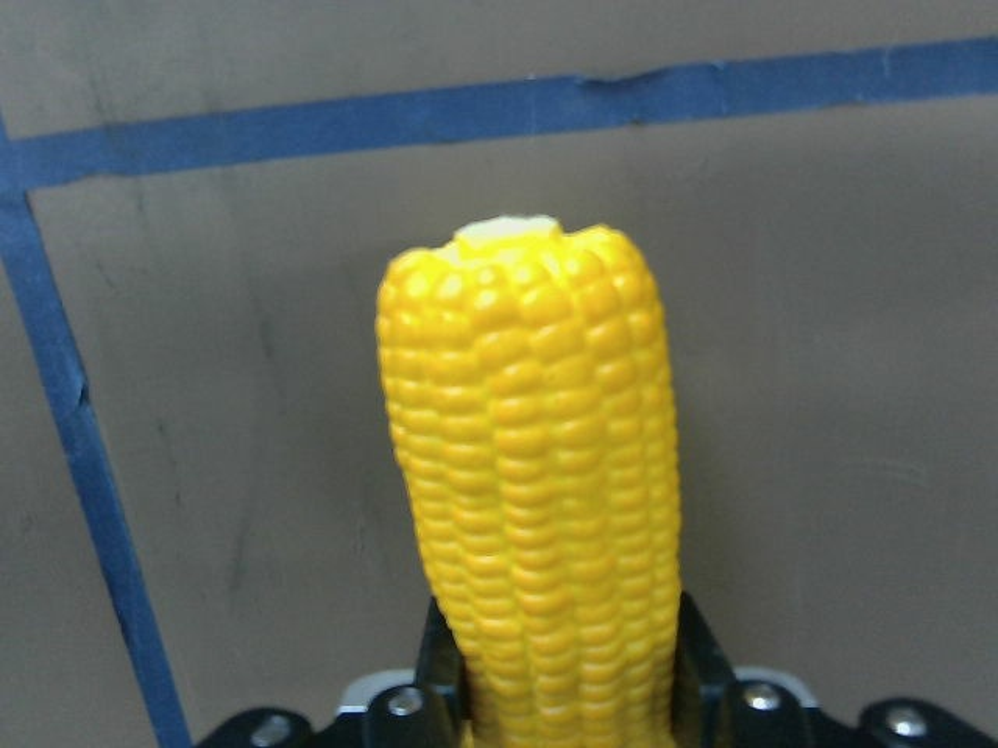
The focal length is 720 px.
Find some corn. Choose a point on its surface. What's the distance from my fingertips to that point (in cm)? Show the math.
Where the fingertips would meet: pixel (559, 635), depth ≈ 16.0 cm
Corn: pixel (524, 359), depth ≈ 10.4 cm
Forward = object depth - fingertip depth = 10.4 - 16.0 = -5.6 cm
Right of the fingertips ≈ -0.9 cm
Down from the fingertips ≈ -6.0 cm
Straight-line distance = sqrt(forward^2 + right^2 + down^2) = sqrt((-5.6)^2 + (-0.9)^2 + (-6.0)^2) = 8.3 cm
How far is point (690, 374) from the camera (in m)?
0.154
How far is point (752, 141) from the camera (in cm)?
13.8
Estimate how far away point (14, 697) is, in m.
0.195
